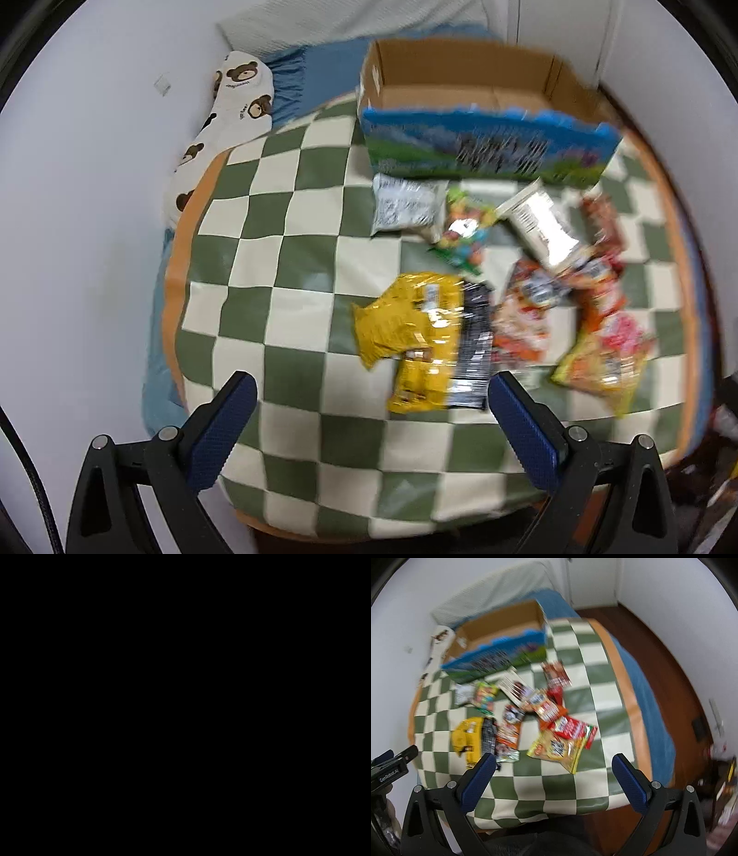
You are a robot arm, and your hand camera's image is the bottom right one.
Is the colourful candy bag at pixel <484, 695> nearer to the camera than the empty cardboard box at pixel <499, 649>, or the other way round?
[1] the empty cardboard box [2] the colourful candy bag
1

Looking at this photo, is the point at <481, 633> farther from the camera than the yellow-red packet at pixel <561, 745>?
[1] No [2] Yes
2

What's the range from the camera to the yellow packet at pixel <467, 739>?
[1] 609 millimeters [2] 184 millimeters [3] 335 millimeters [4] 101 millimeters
3

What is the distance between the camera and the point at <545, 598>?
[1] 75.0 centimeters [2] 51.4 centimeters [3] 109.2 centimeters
3

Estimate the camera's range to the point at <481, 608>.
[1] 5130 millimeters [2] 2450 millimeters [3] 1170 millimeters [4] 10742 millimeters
3

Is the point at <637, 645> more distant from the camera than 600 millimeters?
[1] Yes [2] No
1

